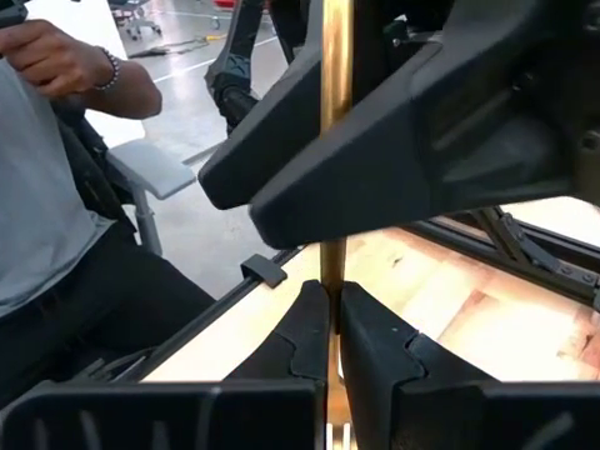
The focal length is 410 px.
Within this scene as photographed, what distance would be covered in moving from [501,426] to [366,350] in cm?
3.9

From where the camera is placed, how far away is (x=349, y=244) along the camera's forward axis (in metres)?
0.514

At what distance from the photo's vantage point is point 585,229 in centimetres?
49.0

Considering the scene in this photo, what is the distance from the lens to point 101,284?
2.191ft

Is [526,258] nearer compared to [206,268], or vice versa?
[526,258]

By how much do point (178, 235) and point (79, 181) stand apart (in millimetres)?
1155

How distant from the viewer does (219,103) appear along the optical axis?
0.637 metres

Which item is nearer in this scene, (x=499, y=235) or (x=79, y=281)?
(x=499, y=235)

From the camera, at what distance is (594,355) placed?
14.14 inches

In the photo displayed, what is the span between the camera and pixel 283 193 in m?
0.071

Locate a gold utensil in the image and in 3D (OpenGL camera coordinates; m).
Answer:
(336, 75), at (0.007, 0.030, -0.082)

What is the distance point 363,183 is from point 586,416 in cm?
4.5

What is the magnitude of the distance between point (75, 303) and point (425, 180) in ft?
2.264

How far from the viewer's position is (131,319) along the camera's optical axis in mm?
644

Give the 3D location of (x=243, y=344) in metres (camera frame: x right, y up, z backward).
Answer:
(-0.058, -0.121, -0.411)

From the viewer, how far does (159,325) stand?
641 mm

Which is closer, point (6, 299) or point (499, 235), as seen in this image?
point (499, 235)

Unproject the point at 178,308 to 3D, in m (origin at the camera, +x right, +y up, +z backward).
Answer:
(-0.200, -0.136, -0.663)
